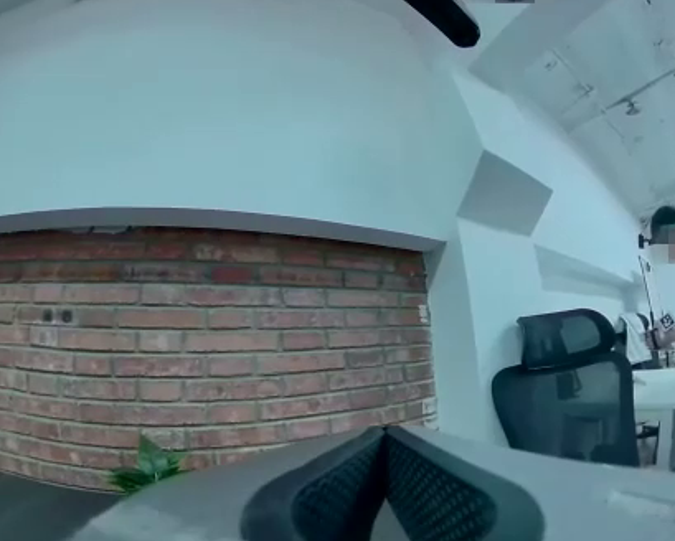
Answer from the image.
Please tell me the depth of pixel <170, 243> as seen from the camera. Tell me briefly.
The distance from the camera to pixel <170, 243> is 60.9 centimetres.
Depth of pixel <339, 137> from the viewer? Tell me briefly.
The distance between the lens and pixel <339, 137> is 69.3 centimetres.
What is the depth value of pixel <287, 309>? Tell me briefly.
The range from the camera to pixel <287, 309> is 65.2 centimetres.
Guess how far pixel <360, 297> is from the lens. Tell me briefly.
The z-distance from the camera to pixel <360, 297> is 72.1 centimetres.
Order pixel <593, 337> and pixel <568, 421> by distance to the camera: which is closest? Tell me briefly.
Comparing how far pixel <593, 337> and pixel <568, 421> are from the camera, the nearer is pixel <568, 421>.
